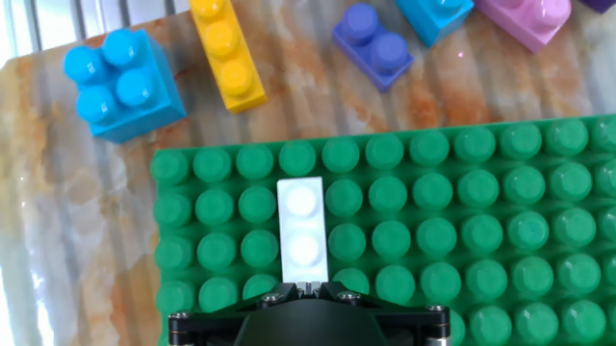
[INFO] estimated depth of the surface at (53, 44): 37.3 centimetres
[INFO] estimated depth of the surface at (231, 265): 32.0 centimetres
[INFO] estimated depth of the surface at (571, 61): 34.7 centimetres
[INFO] estimated depth of the surface at (273, 134): 35.5 centimetres
[INFO] estimated depth of the surface at (232, 88): 32.1 centimetres
[INFO] estimated depth of the surface at (396, 210): 30.8 centimetres
[INFO] lens-to-surface at (560, 124) distance: 30.5 centimetres
[INFO] the surface at (273, 134) / the surface at (232, 88) distance: 5.3 centimetres
